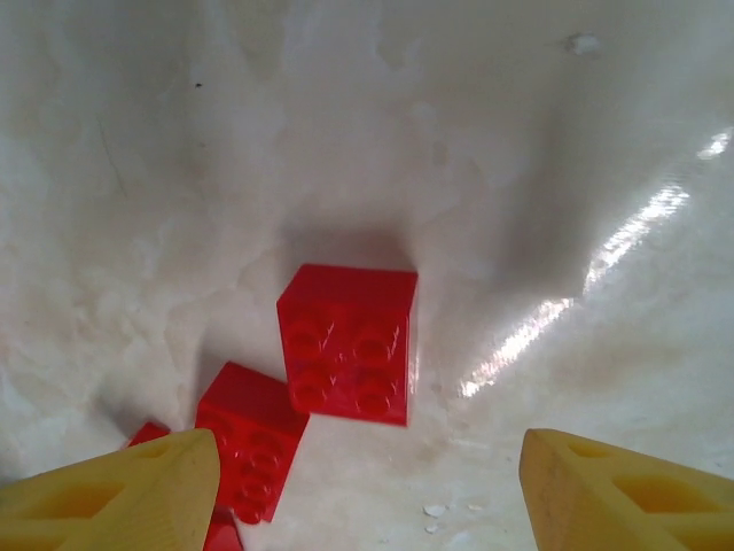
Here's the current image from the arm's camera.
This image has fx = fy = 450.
forward gripper travel left to the red lego at (345, 321):
21 mm
up-down alignment to the red lego at (345, 321), tool frame:
up: 19 mm
